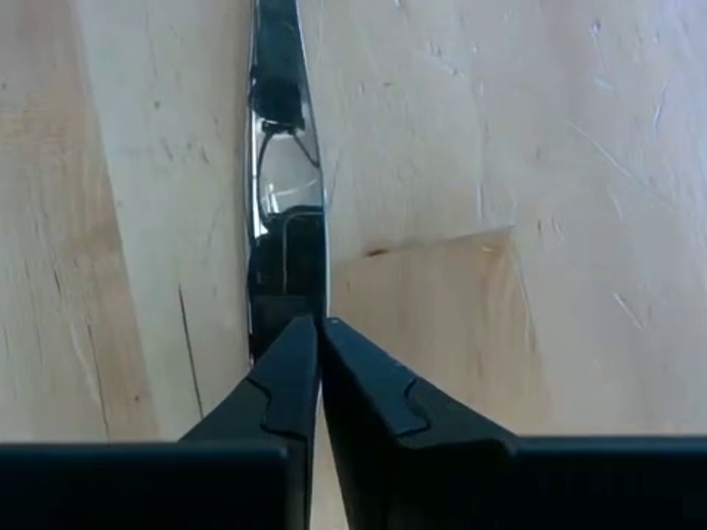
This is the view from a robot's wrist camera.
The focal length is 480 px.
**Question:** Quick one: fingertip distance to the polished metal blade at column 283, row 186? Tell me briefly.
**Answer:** roughly 0.043 m

